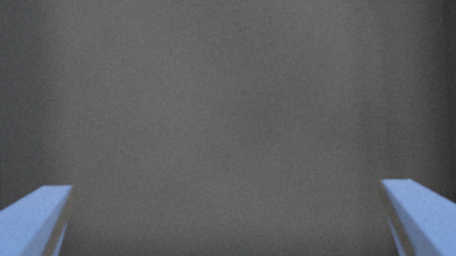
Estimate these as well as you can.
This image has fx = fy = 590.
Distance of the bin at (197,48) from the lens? 282 mm
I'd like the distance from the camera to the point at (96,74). 290 mm
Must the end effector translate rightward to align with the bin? nope
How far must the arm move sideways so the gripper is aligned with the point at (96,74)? 63 mm to the left
